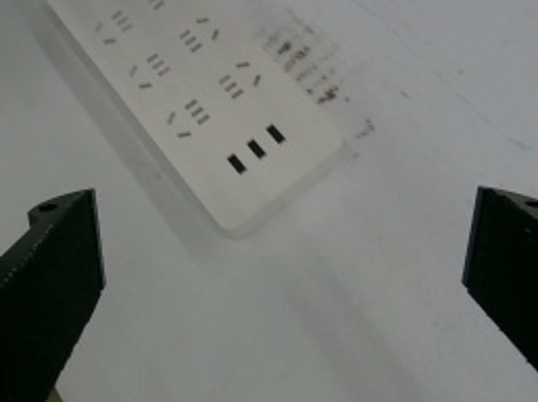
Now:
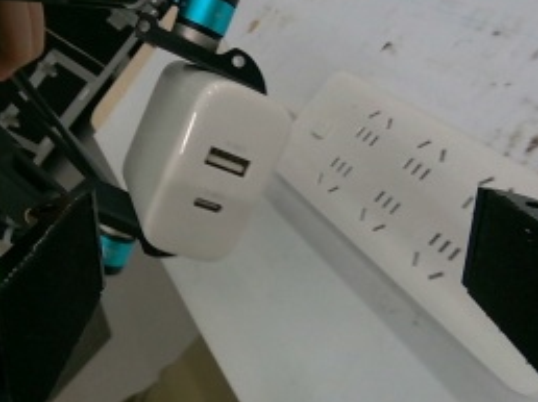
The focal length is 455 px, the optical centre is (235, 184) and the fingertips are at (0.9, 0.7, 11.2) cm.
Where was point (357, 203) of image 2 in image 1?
[130, 59]
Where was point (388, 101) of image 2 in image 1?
out of view
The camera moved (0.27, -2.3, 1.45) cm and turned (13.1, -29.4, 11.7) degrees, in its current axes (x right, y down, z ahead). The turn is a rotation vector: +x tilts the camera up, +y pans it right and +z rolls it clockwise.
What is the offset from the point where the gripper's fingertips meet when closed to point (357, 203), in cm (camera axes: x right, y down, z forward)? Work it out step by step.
In image 1: (130, 59)
Lens distortion: small
Without the rotation = (130, 59) rotated by (-13.1, 29.4, -11.7) degrees = (356, 166)
Shift in y = 166 − 203 = -37 px
Pixels from centre = 166 − 184 = -18 px
Depth = (focal length × move down − pixels from centre × move ahead) / shift = (455 × (-2.3) − (-18) × 1.45) / (-37) = (-1046.5 − (-26.1)) / (-37) = -1020.4 / (-37) = 27.6 cm
Right of the camera = (x − centre x) × depth / focal length = (357 − 235) × 27.6 / 455 = 7.4 cm
Down from the camera = (y − centre y) × depth / focal length = (203 − 184) × 27.6 / 455 = 1.2 cm
Offset = (right, down, depth) − fingertips = (7.4, 1.2, 27.6) − (0.9, 0.7, 11.2) = (6.5, 0.5, 16.4) cm
Between the fingers? no
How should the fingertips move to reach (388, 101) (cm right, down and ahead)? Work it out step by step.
In image 1: out of view, so can't triangulate
Depth by eye ≈ 28.8 cm
Right of the camera = (x − centre x) × depth / focal length = (388 − 235) × 28.8 / 455 = 9.7 cm
Down from the camera = (y − centre y) × depth / focal length = (101 − 184) × 28.8 / 455 = -5.3 cm
Offset = (right, down, depth) − fingertips = (9.7, -5.3, 28.8) − (0.9, 0.7, 11.2) = (8.8, -6.0, 17.6) cm
Between the fingers? no
